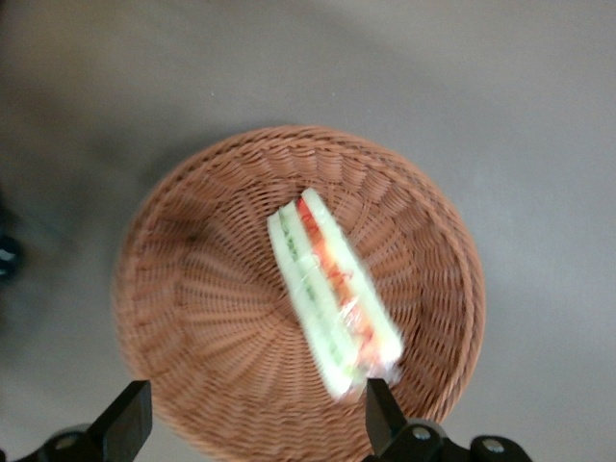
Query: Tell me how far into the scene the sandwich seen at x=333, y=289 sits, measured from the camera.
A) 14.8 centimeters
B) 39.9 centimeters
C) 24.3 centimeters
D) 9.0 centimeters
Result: C)
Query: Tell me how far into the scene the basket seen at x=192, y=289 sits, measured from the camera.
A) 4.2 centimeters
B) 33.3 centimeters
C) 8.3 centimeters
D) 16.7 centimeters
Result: B)
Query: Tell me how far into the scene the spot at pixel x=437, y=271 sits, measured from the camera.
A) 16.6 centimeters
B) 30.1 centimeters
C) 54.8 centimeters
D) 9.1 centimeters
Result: B)
